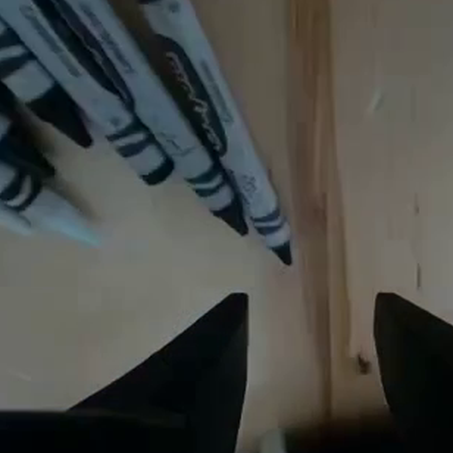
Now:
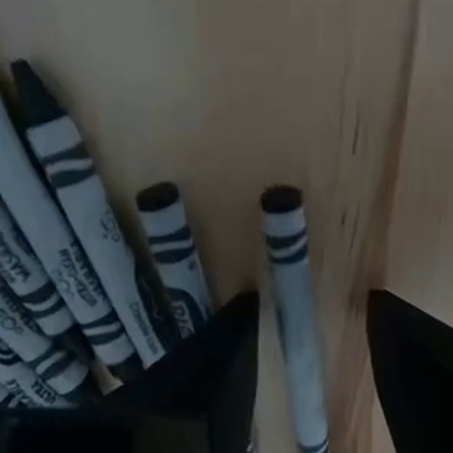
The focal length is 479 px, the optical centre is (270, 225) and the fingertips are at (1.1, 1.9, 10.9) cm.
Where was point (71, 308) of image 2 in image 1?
out of view
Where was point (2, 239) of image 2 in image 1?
out of view
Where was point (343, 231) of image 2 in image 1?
out of view
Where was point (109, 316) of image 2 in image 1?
[7, 37]
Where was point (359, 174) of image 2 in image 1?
out of view
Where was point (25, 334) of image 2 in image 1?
out of view
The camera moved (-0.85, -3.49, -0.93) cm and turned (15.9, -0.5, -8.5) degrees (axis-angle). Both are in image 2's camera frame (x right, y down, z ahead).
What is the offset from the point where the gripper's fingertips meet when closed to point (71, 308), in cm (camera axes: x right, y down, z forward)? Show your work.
Same point in image 1: out of view, so can't triangulate
Estimated depth ~ 9.8 cm
Right of the camera = (x - centre x) * depth / focal length = (71 - 270) * 9.8 / 479 = -4.1 cm
Down from the camera = (y - centre y) * depth / focal length = (308 - 225) * 9.8 / 479 = 1.7 cm
Offset = (right, down, depth) - fingertips = (-4.1, 1.7, 9.8) - (1.1, 1.9, 10.9) = (-5.2, -0.2, -1.1) cm
Is that point where the fingertips would close? no
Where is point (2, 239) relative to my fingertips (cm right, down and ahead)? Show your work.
Same point in image 1: out of view, so can't triangulate
Estimated depth ~ 9.1 cm
Right of the camera = (x - centre x) * depth / focal length = (2 - 270) * 9.1 / 479 = -5.1 cm
Down from the camera = (y - centre y) * depth / focal length = (239 - 225) * 9.1 / 479 = 0.3 cm
Offset = (right, down, depth) - fingertips = (-5.1, 0.3, 9.1) - (1.1, 1.9, 10.9) = (-6.2, -1.6, -1.8) cm
Is that point where the fingertips would close? no
